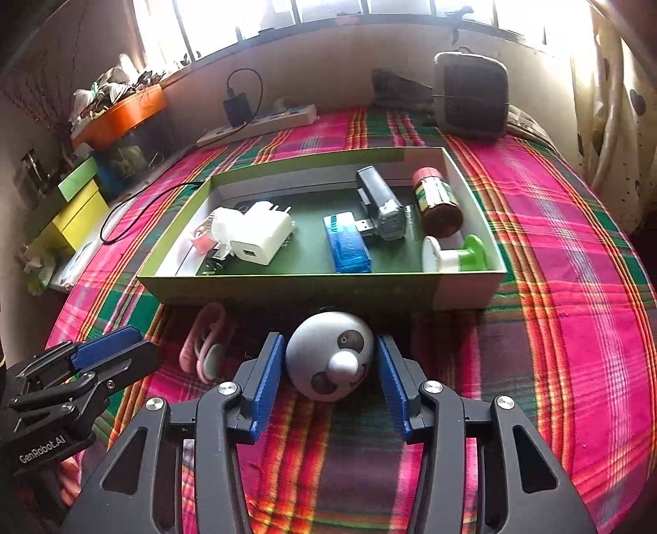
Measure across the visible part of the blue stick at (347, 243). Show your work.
Real size: about 2.1 cm
Edge pixels: (330, 248), (363, 240)
Apparent size = sqrt((363 - 330)^2 + (248 - 240)^2) = 34 px
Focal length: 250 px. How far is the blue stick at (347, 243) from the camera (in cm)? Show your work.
Depth = focal length * real size / apparent size = 250 * 2.1 / 34 = 15.4 cm
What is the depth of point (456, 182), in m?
0.168
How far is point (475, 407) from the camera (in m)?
0.067
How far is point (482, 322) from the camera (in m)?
0.125
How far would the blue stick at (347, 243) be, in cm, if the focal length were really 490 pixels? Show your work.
Depth = focal length * real size / apparent size = 490 * 2.1 / 34 = 30.3 cm
